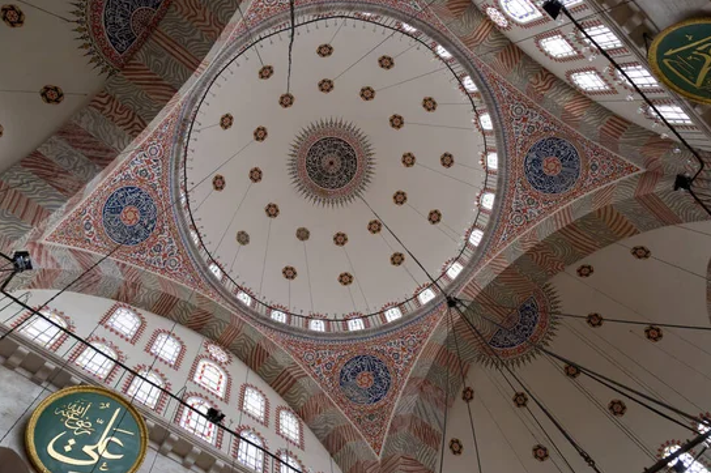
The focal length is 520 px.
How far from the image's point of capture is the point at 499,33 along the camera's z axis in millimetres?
8799

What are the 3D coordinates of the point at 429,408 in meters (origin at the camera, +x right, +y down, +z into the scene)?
(1.48, 3.45, 10.43)

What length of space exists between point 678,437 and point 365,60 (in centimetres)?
930

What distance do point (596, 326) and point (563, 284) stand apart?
3.35ft

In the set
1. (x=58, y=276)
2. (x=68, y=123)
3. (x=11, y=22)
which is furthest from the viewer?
(x=58, y=276)

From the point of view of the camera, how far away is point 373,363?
35.1ft

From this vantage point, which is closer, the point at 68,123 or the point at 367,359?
the point at 68,123

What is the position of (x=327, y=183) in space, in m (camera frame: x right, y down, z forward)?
(-0.65, -1.23, 12.17)

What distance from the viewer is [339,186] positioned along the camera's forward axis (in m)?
12.2

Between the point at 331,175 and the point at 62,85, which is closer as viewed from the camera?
the point at 62,85

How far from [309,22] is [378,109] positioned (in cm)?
271

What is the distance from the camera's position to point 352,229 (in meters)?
12.1

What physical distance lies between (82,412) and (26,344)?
1049mm

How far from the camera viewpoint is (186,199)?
1013 cm

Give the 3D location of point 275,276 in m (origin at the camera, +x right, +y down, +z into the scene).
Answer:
(-1.79, 0.89, 11.63)

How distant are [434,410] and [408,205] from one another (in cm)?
451

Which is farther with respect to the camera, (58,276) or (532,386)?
(532,386)

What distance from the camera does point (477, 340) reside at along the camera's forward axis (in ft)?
34.5

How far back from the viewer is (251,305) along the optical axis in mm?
10715

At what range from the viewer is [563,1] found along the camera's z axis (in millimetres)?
6707

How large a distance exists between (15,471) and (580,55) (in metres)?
8.75

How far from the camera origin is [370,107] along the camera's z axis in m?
11.8

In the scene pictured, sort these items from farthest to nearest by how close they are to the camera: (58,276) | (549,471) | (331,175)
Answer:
(331,175) → (549,471) → (58,276)
